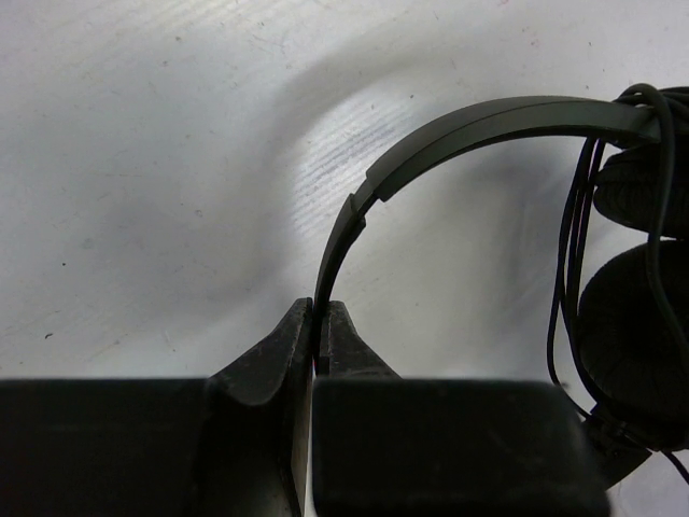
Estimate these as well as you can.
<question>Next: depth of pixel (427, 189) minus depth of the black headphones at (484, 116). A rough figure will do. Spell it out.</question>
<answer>eight centimetres</answer>
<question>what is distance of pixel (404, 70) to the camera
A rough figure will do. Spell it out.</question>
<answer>sixteen centimetres</answer>
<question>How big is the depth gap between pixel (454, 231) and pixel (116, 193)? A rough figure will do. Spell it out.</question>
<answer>five centimetres</answer>
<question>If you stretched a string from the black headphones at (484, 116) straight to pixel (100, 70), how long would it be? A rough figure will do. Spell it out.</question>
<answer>twelve centimetres</answer>
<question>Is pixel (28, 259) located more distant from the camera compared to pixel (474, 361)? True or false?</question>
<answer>false</answer>
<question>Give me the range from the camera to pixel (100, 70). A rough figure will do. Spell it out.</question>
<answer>thirteen centimetres</answer>
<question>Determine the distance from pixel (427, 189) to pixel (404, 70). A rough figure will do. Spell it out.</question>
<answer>five centimetres</answer>
